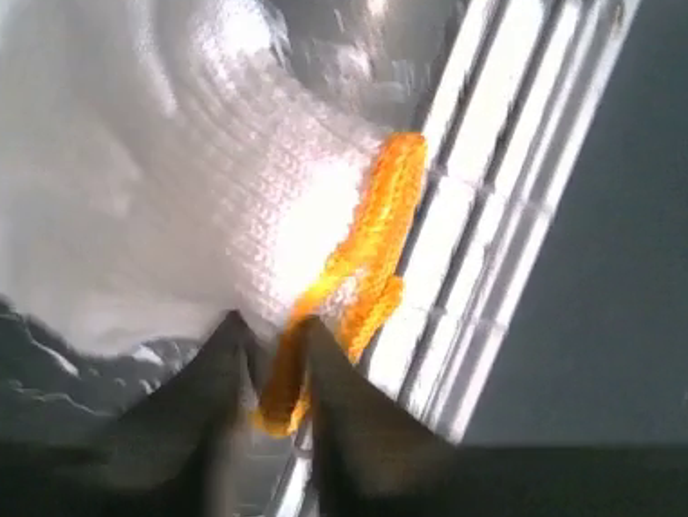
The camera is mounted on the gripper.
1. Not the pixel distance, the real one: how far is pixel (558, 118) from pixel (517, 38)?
Around 48 mm.
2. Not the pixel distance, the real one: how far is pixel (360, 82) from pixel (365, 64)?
Around 9 mm.
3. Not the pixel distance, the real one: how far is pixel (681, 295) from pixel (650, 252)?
Around 38 mm.
